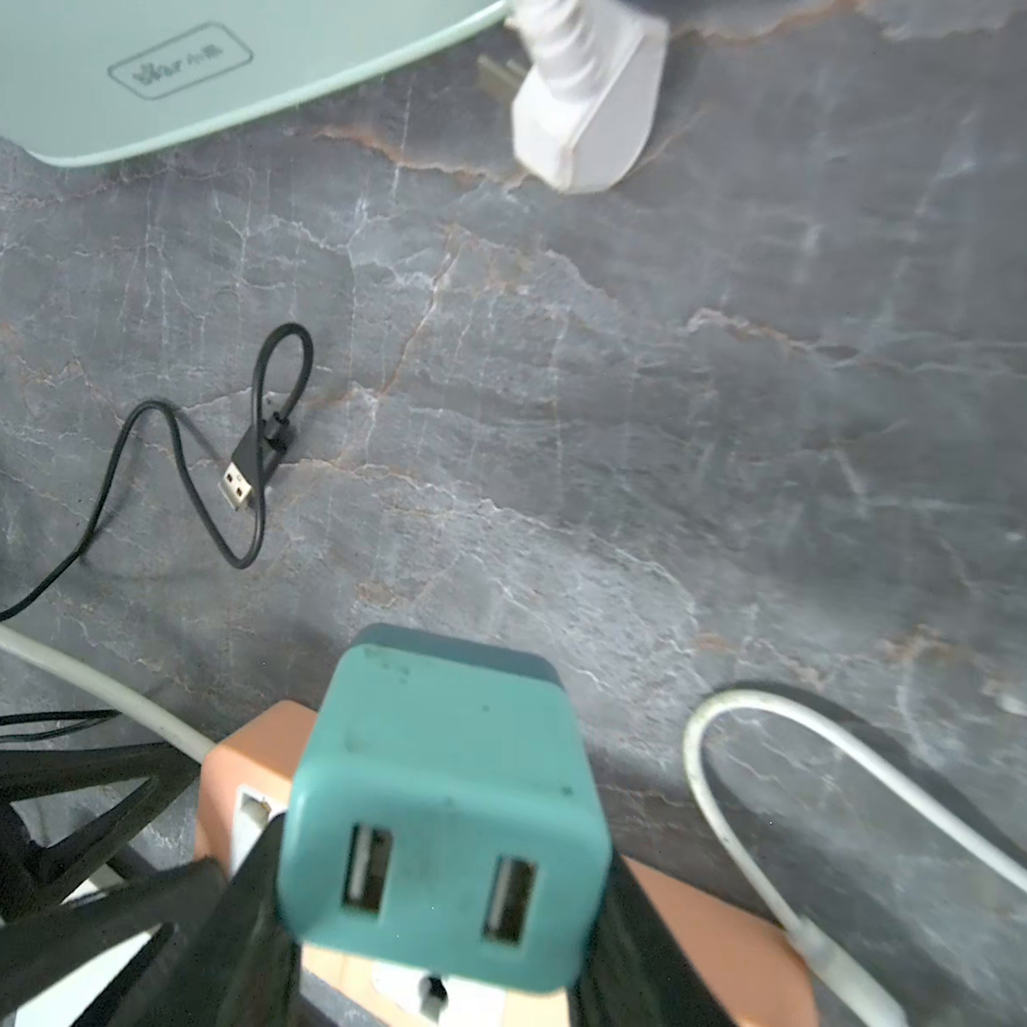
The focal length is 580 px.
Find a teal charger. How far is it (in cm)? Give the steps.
Position in the image: (444, 832)
Edges: (295, 775), (610, 840)
Apparent span = √((610 − 295)² + (840 − 775)²) = 322 px
Real span ≈ 3.8 cm
Distance = focal length × real span ÷ apparent span = 580 × 3.8 ÷ 322 = 6.8 cm
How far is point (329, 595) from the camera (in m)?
0.183
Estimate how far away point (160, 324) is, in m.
0.206
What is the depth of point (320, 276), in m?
0.177
